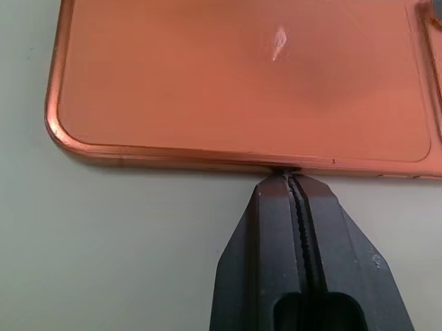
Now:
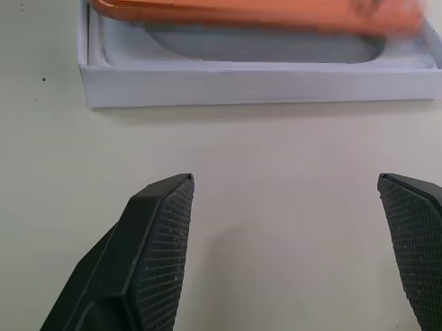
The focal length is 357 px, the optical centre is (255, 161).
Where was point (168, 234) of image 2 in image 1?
on the gripper
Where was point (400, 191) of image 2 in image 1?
on the gripper
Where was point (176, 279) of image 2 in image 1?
on the gripper
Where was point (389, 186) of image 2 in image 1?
on the gripper
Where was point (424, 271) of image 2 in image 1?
on the gripper
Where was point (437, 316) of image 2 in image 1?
on the gripper
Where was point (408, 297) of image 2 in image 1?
on the gripper
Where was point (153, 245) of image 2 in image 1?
on the gripper
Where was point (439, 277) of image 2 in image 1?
on the gripper
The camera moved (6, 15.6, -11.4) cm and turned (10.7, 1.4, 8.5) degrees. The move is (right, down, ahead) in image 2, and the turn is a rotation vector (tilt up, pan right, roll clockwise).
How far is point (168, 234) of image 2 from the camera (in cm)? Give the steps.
In image 1: it moves with the camera, so can't triangulate
Estimated depth: about 7.6 cm
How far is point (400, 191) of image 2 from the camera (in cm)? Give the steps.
In image 1: it moves with the camera, so can't triangulate
Estimated depth: about 8.9 cm
